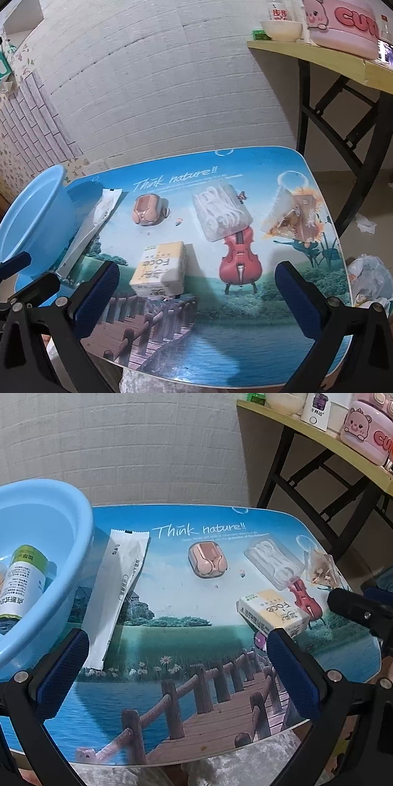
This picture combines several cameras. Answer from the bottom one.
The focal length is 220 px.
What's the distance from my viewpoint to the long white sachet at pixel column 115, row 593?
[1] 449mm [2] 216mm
2
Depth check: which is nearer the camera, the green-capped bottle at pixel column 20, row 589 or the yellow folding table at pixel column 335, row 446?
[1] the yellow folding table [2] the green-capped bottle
2
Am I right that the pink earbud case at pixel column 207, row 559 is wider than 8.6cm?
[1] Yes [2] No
2
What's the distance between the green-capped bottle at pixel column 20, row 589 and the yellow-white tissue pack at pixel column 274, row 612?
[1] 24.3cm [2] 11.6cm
1
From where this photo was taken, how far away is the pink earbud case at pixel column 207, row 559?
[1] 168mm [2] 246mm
2
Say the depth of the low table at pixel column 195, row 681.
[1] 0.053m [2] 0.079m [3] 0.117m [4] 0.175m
4
